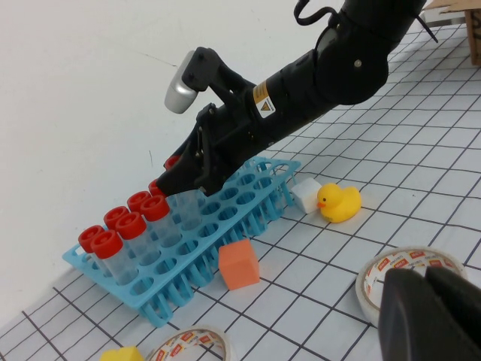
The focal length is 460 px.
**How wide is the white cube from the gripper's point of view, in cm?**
Around 3.3 centimetres

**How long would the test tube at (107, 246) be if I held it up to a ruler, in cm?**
Around 5.9 centimetres

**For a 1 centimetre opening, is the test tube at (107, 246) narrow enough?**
No

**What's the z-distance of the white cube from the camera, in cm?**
Around 55.8 centimetres

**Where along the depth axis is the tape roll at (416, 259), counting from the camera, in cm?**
Around 41.7 centimetres

